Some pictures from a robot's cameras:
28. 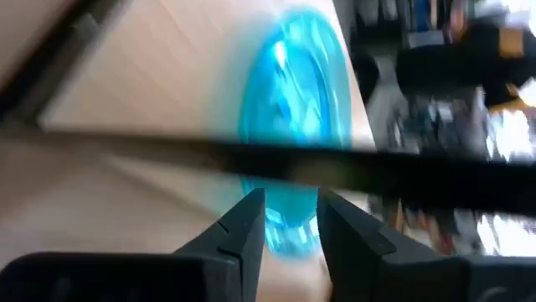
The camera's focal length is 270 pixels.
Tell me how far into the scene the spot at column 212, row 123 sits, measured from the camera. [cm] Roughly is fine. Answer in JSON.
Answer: {"value_cm": 18}
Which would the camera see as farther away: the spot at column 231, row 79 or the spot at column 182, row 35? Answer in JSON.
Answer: {"value": "spot at column 231, row 79"}
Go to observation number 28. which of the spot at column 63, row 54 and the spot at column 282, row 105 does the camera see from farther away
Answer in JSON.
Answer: {"value": "spot at column 282, row 105"}
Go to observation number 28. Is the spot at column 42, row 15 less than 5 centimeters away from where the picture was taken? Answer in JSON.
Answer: {"value": false}
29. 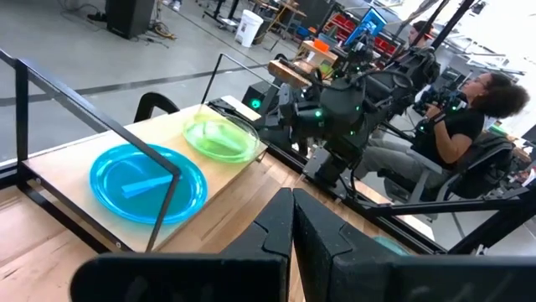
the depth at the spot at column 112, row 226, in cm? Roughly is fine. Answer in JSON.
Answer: {"value_cm": 32}
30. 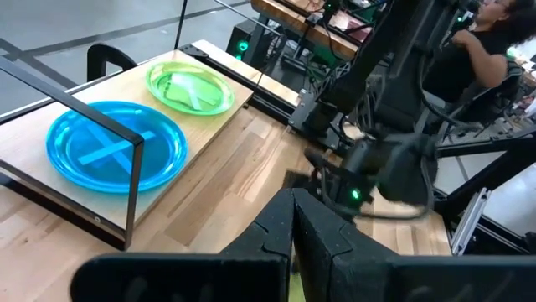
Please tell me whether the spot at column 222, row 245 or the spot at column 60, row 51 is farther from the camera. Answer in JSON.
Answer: {"value": "spot at column 60, row 51"}
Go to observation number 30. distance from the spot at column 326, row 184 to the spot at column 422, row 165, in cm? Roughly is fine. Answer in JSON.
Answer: {"value_cm": 12}
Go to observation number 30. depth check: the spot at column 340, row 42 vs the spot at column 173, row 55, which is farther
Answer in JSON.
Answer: {"value": "spot at column 340, row 42"}
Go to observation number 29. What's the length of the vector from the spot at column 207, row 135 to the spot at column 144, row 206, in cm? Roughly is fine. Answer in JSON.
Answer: {"value_cm": 23}
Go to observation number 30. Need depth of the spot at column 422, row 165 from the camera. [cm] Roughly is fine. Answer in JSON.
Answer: {"value_cm": 29}
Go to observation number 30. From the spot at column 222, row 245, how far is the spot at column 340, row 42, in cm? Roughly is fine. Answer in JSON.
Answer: {"value_cm": 141}
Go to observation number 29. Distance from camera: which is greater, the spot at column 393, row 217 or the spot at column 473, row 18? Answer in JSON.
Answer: {"value": "spot at column 473, row 18"}
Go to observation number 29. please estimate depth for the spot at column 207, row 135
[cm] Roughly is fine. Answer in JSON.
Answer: {"value_cm": 55}
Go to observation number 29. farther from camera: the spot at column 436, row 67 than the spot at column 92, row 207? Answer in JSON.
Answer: {"value": true}
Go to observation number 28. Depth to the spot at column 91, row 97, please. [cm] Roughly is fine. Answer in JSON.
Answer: {"value_cm": 12}
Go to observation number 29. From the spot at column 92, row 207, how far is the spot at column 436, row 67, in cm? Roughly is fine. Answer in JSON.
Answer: {"value_cm": 70}
